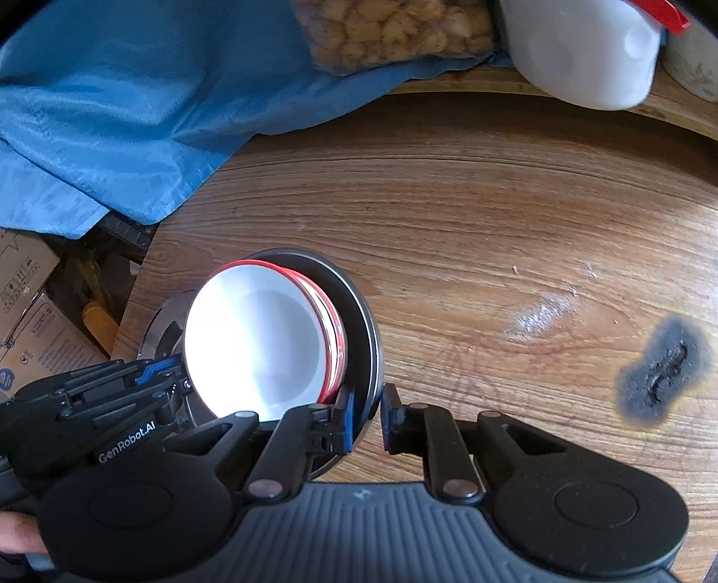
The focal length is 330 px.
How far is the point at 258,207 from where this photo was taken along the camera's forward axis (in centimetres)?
33.3

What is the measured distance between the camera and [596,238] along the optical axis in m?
0.195

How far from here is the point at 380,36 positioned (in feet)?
0.611

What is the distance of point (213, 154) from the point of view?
1.276 ft

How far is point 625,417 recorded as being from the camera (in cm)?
15.5

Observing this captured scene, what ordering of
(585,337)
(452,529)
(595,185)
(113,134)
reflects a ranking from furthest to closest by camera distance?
(113,134), (595,185), (585,337), (452,529)

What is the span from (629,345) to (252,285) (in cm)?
22.8

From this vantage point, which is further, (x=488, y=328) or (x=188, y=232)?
(x=188, y=232)

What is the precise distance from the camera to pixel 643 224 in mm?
180

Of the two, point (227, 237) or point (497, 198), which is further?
point (227, 237)

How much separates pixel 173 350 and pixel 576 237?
374 millimetres

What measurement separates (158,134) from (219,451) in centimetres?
46.1

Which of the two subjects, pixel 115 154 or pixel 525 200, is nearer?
pixel 525 200

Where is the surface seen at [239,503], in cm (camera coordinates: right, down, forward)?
(-2.3, 3.5, 5.1)

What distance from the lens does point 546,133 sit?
0.760 ft

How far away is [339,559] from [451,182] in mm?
269

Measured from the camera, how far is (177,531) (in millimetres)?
39

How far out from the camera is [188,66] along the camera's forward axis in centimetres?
27.5

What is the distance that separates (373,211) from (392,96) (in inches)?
6.18

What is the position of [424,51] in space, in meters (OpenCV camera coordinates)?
(0.045, -0.194, 0.190)

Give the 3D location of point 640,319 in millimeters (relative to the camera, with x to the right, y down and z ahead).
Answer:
(186, 5, 167)

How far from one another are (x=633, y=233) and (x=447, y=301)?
157mm

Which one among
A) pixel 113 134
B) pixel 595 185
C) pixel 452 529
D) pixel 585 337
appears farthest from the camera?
pixel 113 134
